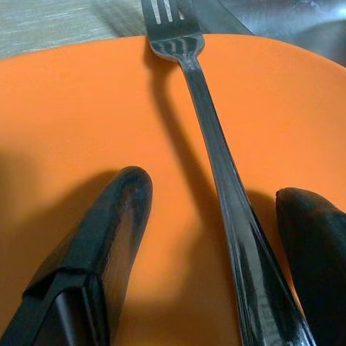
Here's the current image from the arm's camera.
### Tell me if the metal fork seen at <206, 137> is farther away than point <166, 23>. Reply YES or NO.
NO

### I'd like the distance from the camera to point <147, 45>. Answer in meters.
Roughly 0.145 m from the viewpoint.

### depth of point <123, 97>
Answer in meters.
That's 0.133 m.

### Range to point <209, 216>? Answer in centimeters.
It's 10.1 cm away.

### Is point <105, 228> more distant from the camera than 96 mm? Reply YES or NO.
NO

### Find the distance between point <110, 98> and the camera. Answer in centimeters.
The camera is 13.3 cm from point <110, 98>.

